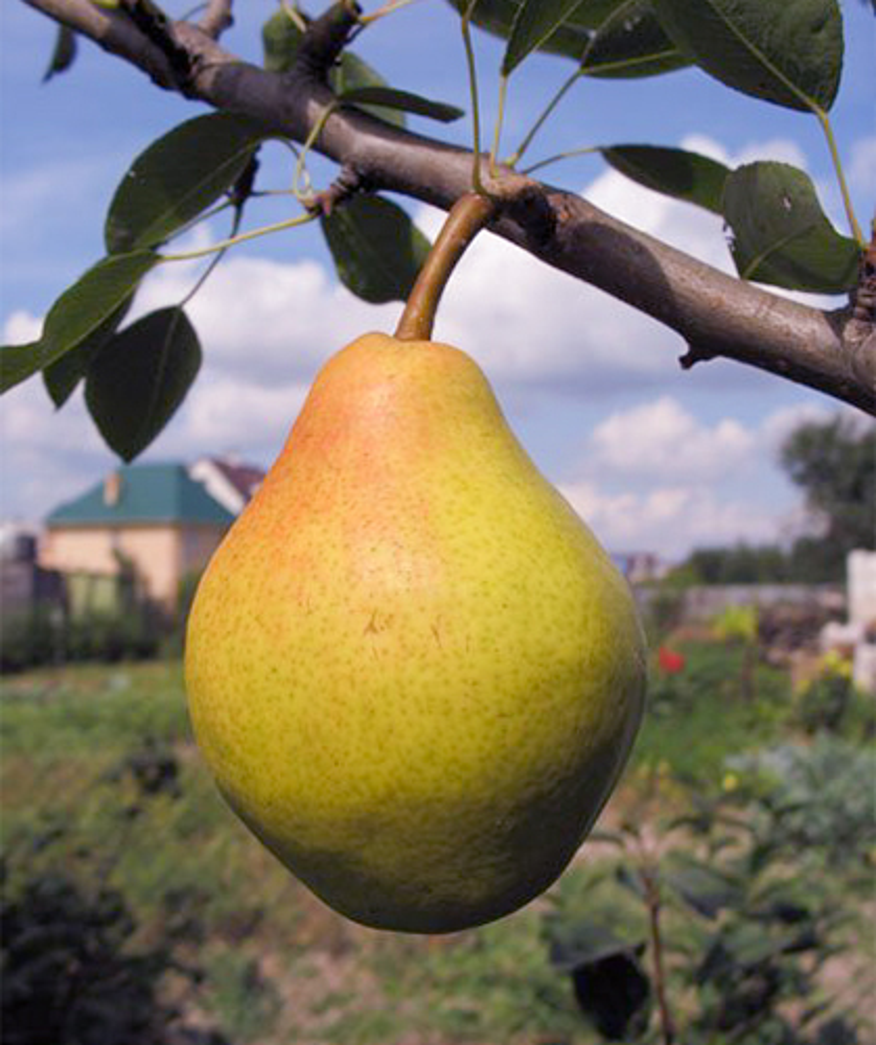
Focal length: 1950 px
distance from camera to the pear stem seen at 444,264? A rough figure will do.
Somewhere near 34 cm.
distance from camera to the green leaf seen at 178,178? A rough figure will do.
Somewhere near 37 cm.
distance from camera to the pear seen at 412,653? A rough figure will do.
Somewhere near 33 cm.
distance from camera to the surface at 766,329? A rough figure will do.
Somewhere near 34 cm.
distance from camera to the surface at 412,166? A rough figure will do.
Somewhere near 35 cm.
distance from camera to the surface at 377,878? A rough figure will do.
Somewhere near 34 cm.
